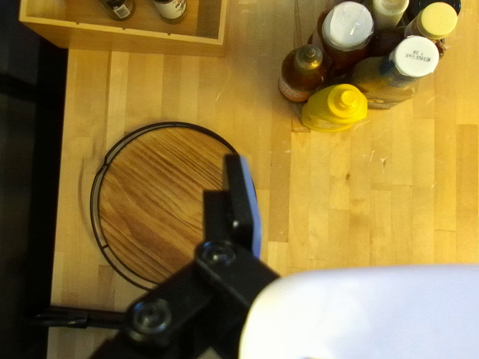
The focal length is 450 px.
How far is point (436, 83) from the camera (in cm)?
63.2
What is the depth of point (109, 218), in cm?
65.9
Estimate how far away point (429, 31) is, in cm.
44.5
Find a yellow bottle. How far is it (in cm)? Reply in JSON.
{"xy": [335, 107], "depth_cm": 51.7}
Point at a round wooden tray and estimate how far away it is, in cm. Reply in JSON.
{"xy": [162, 166], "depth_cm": 65.4}
